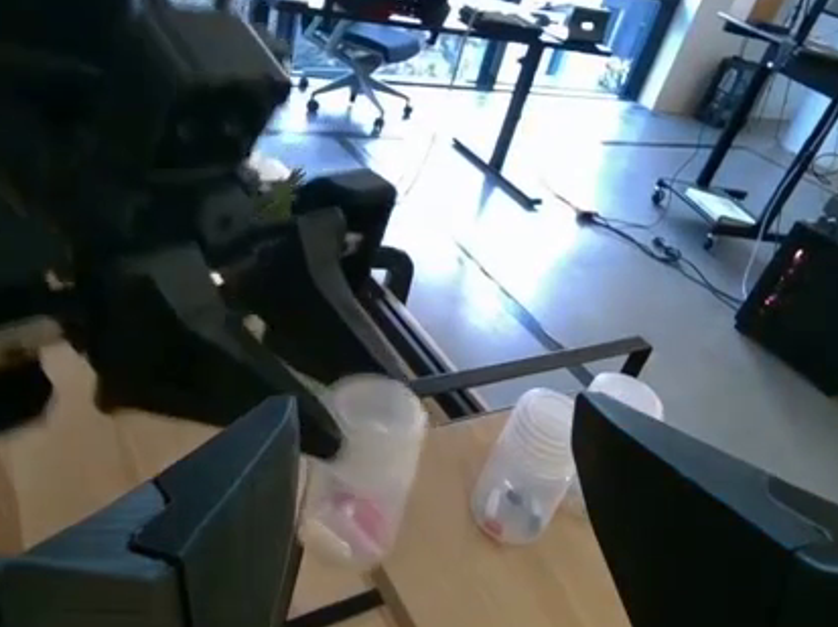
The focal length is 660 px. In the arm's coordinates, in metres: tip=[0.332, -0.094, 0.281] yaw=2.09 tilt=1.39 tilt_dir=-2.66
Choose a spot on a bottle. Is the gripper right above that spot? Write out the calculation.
Bottle: at (526, 475)
Spot straight below the gripper: below the picture
Offset right in the picture ≈ 0.069 m
Offset up in the picture ≈ 0.101 m
Picture right, in the arm's axes = (cos(yaw), sin(yaw)) = (cos(2.09), sin(2.09)) = (-0.496, 0.868)
Picture up, in the arm's axes = (-sin(yaw), cos(yaw)) = (-0.868, -0.496)
Move = offset right * picture right + offset up * picture up = 0.069 * (-0.496, 0.868) + 0.101 * (-0.868, -0.496) = (-0.122, 0.010) m
New position = tip + move = (0.332, -0.094) + (-0.122, 0.010) = (0.210, -0.084) m
Distance to move = sqrt((-0.122)^2 + 0.010^2) = 0.122 m
Lined up (within 0.02 m)? 0.122 >= 0.02, so no
